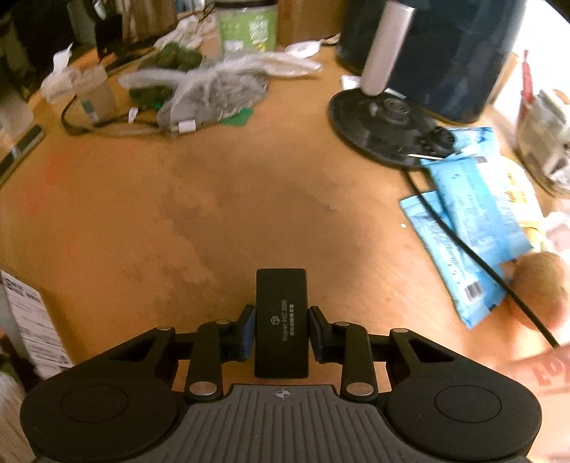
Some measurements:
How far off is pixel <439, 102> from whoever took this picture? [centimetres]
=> 23.9 centimetres
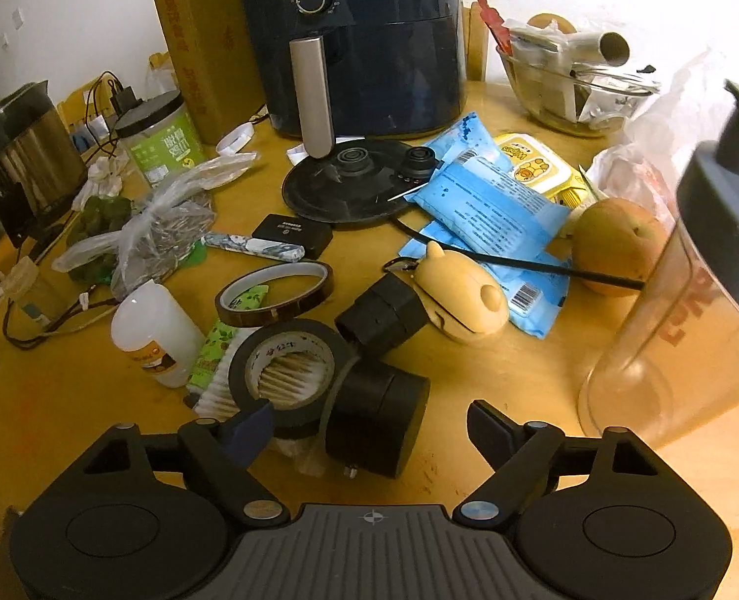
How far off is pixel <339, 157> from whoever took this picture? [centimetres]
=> 33.5 centimetres
